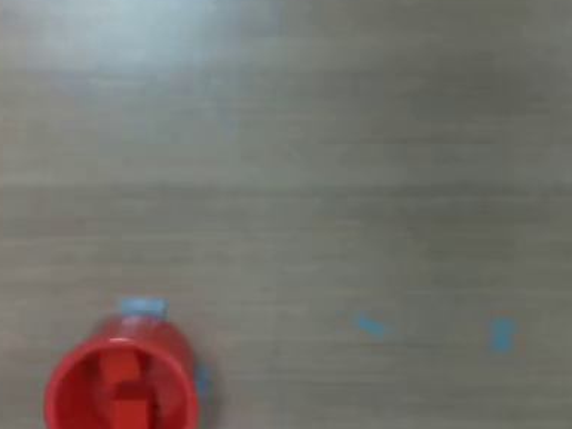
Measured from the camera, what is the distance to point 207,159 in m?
0.615

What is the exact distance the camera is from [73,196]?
61.9 cm

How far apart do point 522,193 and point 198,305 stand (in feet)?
0.777

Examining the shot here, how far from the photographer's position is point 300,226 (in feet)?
2.053

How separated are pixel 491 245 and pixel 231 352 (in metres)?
0.197

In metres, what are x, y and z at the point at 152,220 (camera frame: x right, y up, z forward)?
(-0.092, -0.004, 0.624)

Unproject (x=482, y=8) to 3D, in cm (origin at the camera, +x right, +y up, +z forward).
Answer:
(12.9, 13.6, 59.6)

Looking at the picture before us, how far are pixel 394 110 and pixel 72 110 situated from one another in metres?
0.216

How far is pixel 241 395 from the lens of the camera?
0.652m

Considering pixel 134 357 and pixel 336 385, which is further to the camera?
pixel 336 385

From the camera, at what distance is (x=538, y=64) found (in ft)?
1.983

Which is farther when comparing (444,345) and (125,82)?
(444,345)

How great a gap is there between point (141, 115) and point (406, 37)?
0.603 ft

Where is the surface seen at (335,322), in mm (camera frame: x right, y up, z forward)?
(35, -77, 641)

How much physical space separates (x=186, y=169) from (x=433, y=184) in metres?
0.169

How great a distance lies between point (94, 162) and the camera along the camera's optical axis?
0.615 m

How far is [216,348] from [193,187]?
116 mm

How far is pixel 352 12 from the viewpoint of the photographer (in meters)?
0.596

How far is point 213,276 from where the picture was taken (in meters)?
0.633

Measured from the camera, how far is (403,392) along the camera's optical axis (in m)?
0.653
